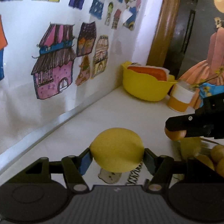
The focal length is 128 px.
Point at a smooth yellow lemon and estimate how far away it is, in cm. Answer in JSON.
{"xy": [116, 150], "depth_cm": 12.5}
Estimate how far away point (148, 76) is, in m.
0.35
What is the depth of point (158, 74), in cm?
38.7
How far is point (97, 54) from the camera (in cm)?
25.3
